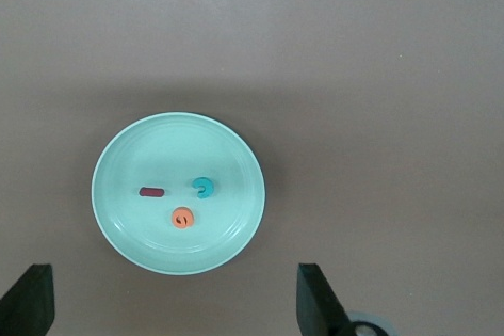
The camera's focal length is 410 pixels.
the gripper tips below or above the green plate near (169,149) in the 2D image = below
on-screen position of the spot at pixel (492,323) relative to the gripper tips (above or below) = below
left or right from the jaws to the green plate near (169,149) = left
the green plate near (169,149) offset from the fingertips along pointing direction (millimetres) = 317
